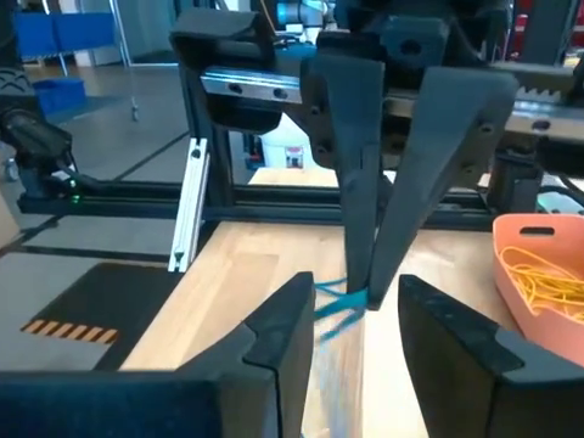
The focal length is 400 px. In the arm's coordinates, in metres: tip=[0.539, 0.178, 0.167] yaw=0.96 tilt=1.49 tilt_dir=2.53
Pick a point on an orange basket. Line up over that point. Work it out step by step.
Orange basket: at (570, 239)
Going straight down, the gripper lands at: (360, 314)
Error right in the picture ≈ 0.219 m
Error up in the picture ≈ 0.241 m
Picture right, in the arm's axes = (cos(yaw), sin(yaw)) = (cos(0.96), sin(0.96)) = (0.574, 0.819)
Picture up, in the arm's axes = (-sin(yaw), cos(yaw)) = (-0.819, 0.574)
Move = error right × picture right + error up × picture up = 0.219 × (0.574, 0.819) + 0.241 × (-0.819, 0.574) = (-0.072, 0.318) m
Target = tip + move = (0.539, 0.178) + (-0.072, 0.318) = (0.467, 0.496) m
Length of the move = √((-0.072)² + 0.318²) = 0.326 m
Lined up before the move (within 0.02 m)? 0.326 ≥ 0.02, so no
